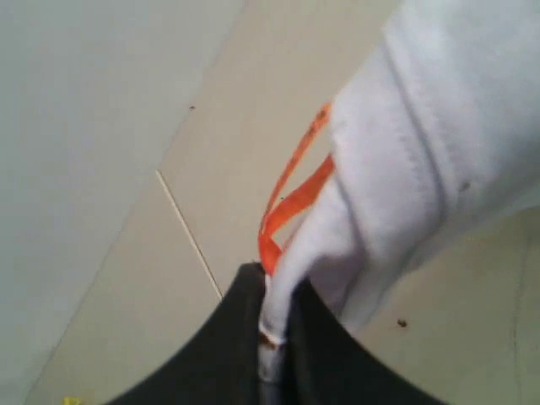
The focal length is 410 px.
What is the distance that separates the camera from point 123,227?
0.69 m

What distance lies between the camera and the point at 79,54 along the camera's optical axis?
1.411 ft

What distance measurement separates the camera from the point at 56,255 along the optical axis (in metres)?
0.64

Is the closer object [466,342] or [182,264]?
[466,342]

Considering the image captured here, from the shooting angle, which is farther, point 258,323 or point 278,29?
point 278,29

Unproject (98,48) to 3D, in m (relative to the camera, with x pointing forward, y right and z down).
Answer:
(0.436, -0.177, -0.141)

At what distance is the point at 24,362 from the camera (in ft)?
2.74

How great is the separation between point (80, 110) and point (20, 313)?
1.352ft

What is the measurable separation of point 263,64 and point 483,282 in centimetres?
32.6

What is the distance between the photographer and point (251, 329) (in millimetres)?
82

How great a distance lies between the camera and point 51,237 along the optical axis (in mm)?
606

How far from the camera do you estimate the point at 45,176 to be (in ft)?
1.71

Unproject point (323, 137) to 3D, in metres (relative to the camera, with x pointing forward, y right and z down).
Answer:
(0.430, 0.057, -0.049)

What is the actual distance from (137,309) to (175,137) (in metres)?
0.29

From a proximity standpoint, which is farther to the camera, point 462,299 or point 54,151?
point 54,151

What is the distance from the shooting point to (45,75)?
1.393 ft

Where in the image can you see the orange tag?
[306, 195]

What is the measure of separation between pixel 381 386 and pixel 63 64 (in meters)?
0.46
